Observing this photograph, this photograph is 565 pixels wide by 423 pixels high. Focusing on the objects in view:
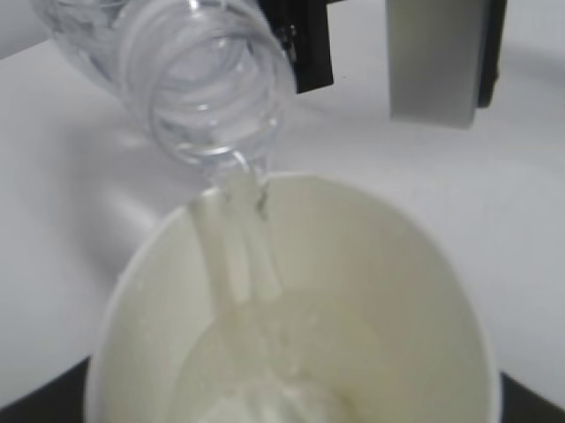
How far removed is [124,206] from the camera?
246 mm

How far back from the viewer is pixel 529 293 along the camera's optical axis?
20.6 centimetres

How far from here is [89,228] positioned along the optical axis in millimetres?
235

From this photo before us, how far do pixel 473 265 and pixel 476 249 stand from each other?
0.011 metres

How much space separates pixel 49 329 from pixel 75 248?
0.148ft

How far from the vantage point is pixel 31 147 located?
284 millimetres

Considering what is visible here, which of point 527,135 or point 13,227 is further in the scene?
point 527,135

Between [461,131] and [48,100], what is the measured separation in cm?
29.5

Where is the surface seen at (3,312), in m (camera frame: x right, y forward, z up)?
(-0.128, 0.200, -0.053)

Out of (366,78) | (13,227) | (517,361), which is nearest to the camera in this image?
(517,361)

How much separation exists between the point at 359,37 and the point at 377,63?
4.5 centimetres

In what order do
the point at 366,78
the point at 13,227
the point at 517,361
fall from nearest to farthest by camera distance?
the point at 517,361, the point at 13,227, the point at 366,78

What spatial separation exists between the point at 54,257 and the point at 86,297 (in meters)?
0.033

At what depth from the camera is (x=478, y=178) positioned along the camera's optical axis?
0.262 m

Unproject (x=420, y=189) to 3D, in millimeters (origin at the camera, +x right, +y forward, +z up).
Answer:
(81, 256, 5)

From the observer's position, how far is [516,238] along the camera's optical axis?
0.753ft

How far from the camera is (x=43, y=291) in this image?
20.8cm

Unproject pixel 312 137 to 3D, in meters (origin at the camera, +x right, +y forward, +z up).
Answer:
(0.020, 0.289, 0.040)

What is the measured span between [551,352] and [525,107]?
195 mm

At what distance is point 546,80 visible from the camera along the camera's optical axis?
341 millimetres

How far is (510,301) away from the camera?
0.203 meters

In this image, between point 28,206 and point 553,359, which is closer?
point 553,359
